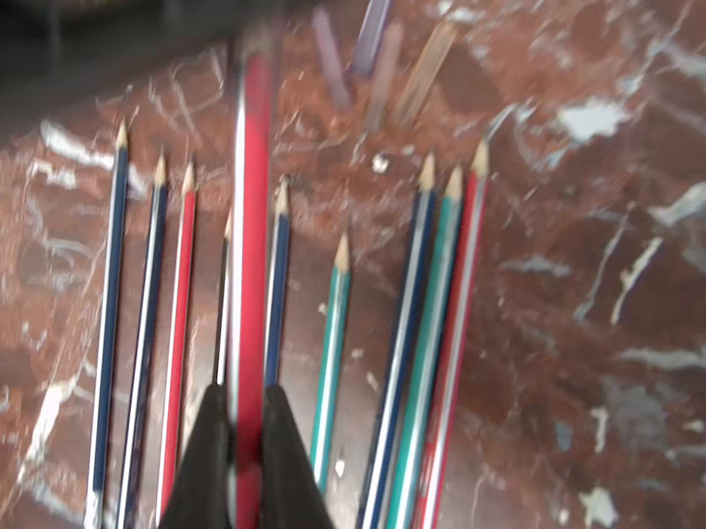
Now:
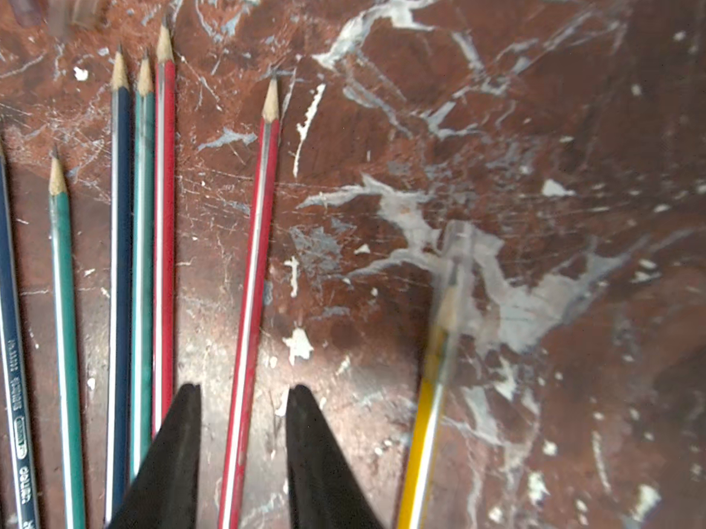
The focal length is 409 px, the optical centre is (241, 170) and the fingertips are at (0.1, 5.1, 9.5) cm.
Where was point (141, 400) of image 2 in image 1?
[407, 507]
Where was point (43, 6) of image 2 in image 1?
[355, 98]
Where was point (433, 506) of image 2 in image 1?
out of view
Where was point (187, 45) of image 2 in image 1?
[500, 165]
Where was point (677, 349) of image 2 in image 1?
out of view
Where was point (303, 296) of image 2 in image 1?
[610, 455]
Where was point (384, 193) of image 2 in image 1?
out of view
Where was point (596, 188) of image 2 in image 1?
out of view
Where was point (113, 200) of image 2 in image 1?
[406, 292]
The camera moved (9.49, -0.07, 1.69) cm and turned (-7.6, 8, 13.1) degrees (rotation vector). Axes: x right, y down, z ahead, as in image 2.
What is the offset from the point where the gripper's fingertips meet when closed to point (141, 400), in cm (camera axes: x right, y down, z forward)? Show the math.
Match in image 1: (407, 507)
Lens distortion: small
Without the rotation = (407, 507) rotated by (7.6, -8, -13.1) degrees = (389, 378)
Parallax in x = 389 − 141 = 248 px
Pixels from centre = 389 − 241 = 148 px
Depth = (focal length × move right − pixels from centre × move ahead) ÷ parallax = (409 × 9.49 − 148 × 1.69) ÷ 248 = (3881.41 − 250.12) ÷ 248 = 3631.29 ÷ 248 = 14.6 cm
Right of the camera ≈ -3.6 cm
Down from the camera ≈ 7.7 cm
From the fingertips = (right, down, depth) − fingertips = (-3.6, 7.7, 14.6) − (0.1, 5.1, 9.5) = (-3.7, 2.6, 5.1) cm
Between the fingers? no
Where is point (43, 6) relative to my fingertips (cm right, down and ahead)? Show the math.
Match in image 1: (355, 98)
Lens distortion: small
Without the rotation = (355, 98) rotated by (7.6, -8, -13.1) degrees = (273, 25)
Parallax in x = 273 − 43 = 230 px
Pixels from centre = 273 − 241 = 32 px
Depth = (focal length × move right − pixels from centre × move ahead) ÷ parallax = (409 × 9.49 − 32 × 1.69) ÷ 230 = (3881.41 − 54.08) ÷ 230 = 3827.33 ÷ 230 = 16.6 cm
Right of the camera ≈ -8.1 cm
Down from the camera ≈ -6.2 cm
From the fingertips = (right, down, depth) − fingertips = (-8.1, -6.2, 16.6) − (0.1, 5.1, 9.5) = (-8.2, -11.3, 7.1) cm
Between the fingers? no
